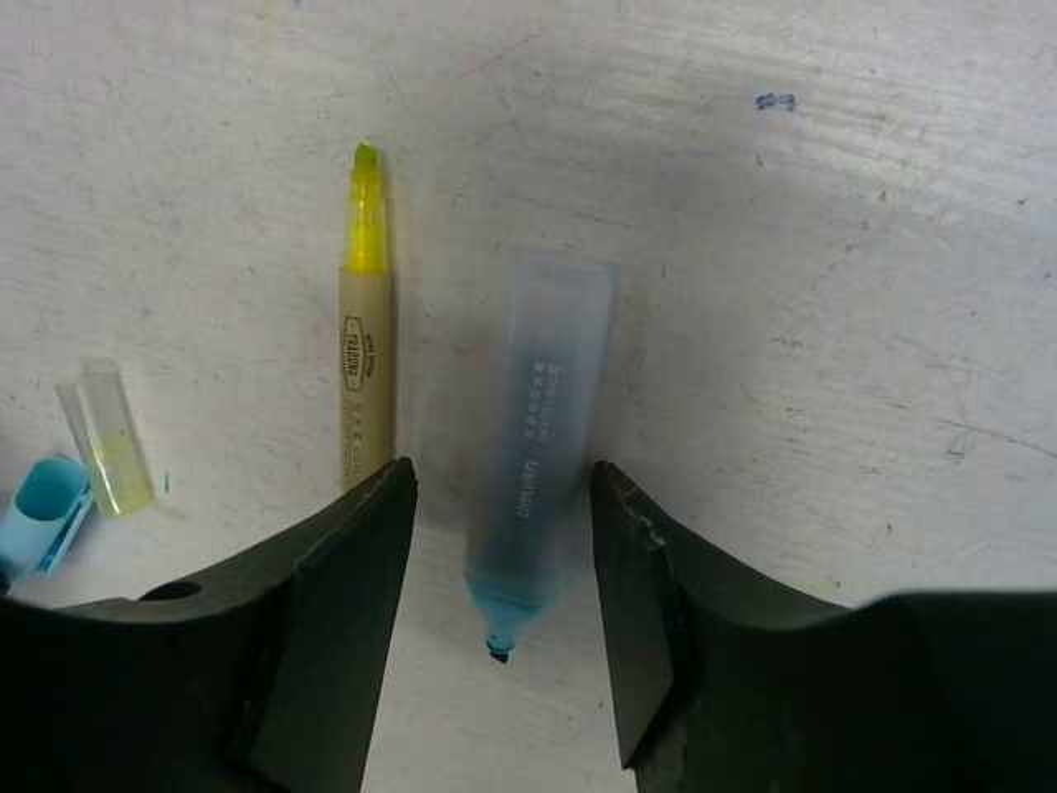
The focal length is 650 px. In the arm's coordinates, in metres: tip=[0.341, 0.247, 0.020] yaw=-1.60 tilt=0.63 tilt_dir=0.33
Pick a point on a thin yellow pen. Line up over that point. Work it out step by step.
Thin yellow pen: pixel (364, 331)
Spot straight below the gripper: (501, 478)
Offset right in the picture: about -0.029 m
Offset up in the picture: about 0.034 m
Picture right, in the arm's axes = (cos(yaw), sin(yaw)) = (cos(-1.60), sin(-1.60)) = (-0.029, -1.000)
Picture up, in the arm's axes = (-sin(yaw), cos(yaw)) = (1.000, -0.029)
Move = offset right * picture right + offset up * picture up = -0.029 * (-0.029, -1.000) + 0.034 * (1.000, -0.029) = (0.035, 0.028) m
Goal = tip + move = (0.341, 0.247) + (0.035, 0.028) = (0.376, 0.275) m
Distance to move = sqrt(0.035^2 + 0.028^2) = 0.045 m
Lined up before the move (within 0.02 m)? 0.045 >= 0.02, so no
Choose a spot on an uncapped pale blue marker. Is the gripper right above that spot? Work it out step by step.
Uncapped pale blue marker: pixel (537, 438)
Spot straight below the gripper: (501, 478)
Offset right in the picture: about 0.011 m
Offset up in the picture: about 0.014 m
Picture right, in the arm's axes = (cos(yaw), sin(yaw)) = (cos(-1.60), sin(-1.60)) = (-0.029, -1.000)
Picture up, in the arm's axes = (-sin(yaw), cos(yaw)) = (1.000, -0.029)
Move = offset right * picture right + offset up * picture up = 0.011 * (-0.029, -1.000) + 0.014 * (1.000, -0.029) = (0.014, -0.011) m
Goal = tip + move = (0.341, 0.247) + (0.014, -0.011) = (0.355, 0.236) m
Distance to move = sqrt(0.014^2 + (-0.011)^2) = 0.018 m
Lined up (within 0.02 m)? 0.018 < 0.02, so yes
